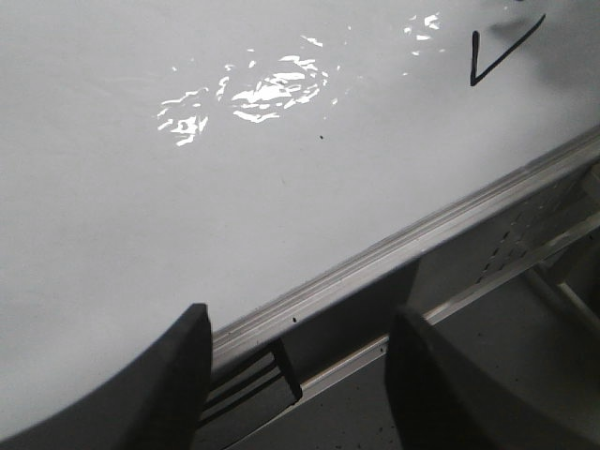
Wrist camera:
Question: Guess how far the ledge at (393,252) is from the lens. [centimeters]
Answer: Around 26.6 cm.

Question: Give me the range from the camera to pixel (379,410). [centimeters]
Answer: Roughly 100.3 cm.

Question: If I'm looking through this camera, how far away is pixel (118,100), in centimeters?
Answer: Roughly 20.3 cm.

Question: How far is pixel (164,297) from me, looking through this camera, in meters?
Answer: The depth is 0.232 m.

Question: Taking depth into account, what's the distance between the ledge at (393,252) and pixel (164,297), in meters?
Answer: Close to 0.128 m.

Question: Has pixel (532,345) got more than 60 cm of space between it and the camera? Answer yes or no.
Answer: yes

